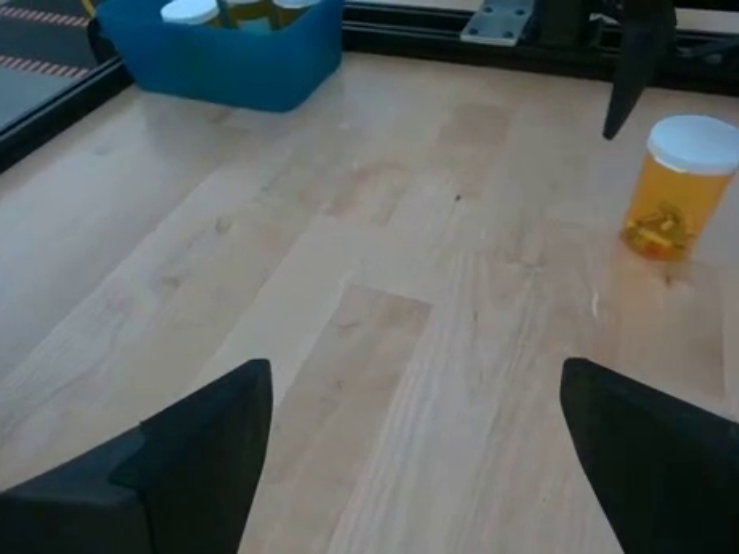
> Toward which side of the frame must the white cap at pixel (698, 143) be moved to get to the blue bin at pixel (230, 66)? Pick left or right.
(1) right (2) left
2
> If the blue bin at pixel (230, 66) stays put, does the white cap at pixel (698, 143) need a nudge closer to the camera or farther from the camera to meet it?
(1) farther (2) closer
1
